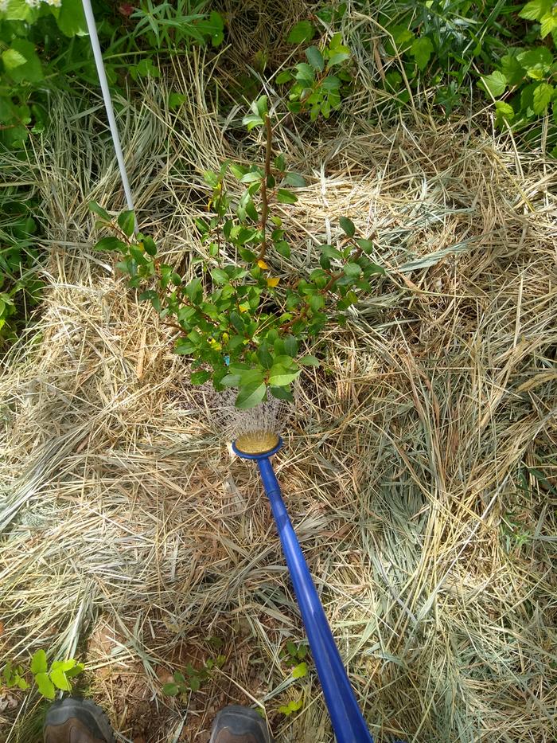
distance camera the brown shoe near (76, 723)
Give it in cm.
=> Roughly 111.8 cm from the viewpoint.
